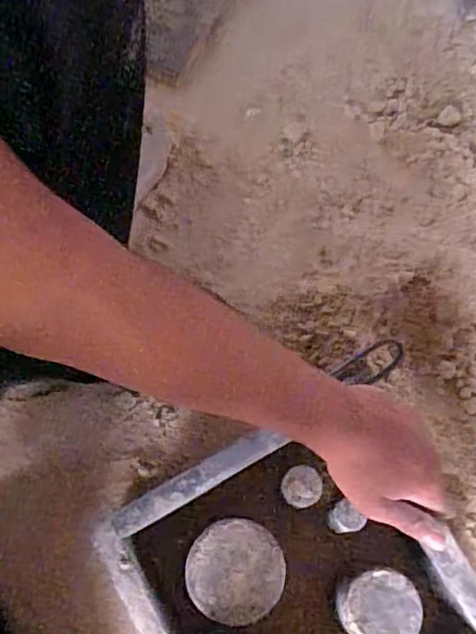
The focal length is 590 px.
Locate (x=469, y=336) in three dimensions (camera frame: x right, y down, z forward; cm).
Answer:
(23.9, 2.0, 59.2)

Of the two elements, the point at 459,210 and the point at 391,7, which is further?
the point at 391,7

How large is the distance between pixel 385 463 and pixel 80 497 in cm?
30.7

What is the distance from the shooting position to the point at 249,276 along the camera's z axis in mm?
638

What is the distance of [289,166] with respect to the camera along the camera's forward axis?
66.9 cm

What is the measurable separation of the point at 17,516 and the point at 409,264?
46.3 cm

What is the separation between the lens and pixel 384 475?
43.0cm

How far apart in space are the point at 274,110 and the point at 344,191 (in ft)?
0.44

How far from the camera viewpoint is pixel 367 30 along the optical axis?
0.76 m

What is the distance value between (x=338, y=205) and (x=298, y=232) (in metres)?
0.06

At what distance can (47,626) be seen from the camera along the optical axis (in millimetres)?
529

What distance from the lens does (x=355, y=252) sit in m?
0.62

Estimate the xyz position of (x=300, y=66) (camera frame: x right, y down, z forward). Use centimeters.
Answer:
(8.0, -30.7, 72.9)

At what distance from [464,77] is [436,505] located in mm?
529

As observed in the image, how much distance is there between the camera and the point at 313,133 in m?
0.69

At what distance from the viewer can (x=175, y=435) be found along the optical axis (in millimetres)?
586

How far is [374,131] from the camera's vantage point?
687 mm

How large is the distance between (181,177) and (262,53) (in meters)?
0.21

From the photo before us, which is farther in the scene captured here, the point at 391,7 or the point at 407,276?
the point at 391,7

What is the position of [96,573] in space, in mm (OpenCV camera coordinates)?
(-131, 242, 551)
